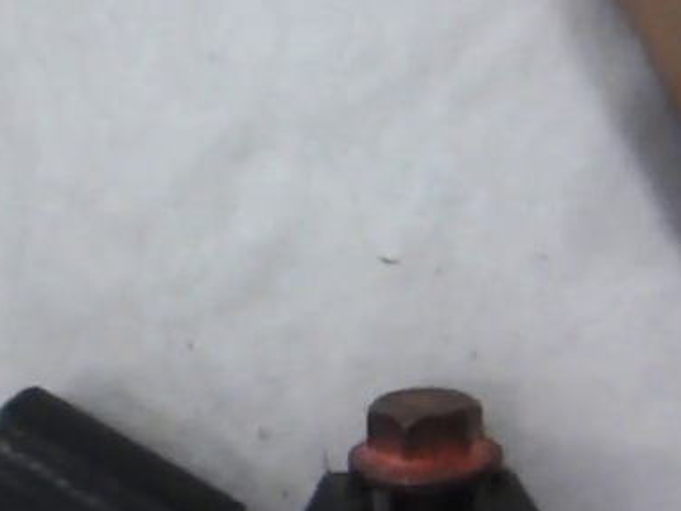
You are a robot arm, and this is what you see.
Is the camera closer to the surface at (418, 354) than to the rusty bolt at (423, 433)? No
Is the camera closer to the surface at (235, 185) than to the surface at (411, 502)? No
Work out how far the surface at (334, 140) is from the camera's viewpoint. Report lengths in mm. 122 mm
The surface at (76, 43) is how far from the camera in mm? 124 mm
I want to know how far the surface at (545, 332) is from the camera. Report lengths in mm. 121 mm
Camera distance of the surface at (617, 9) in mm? 117 mm
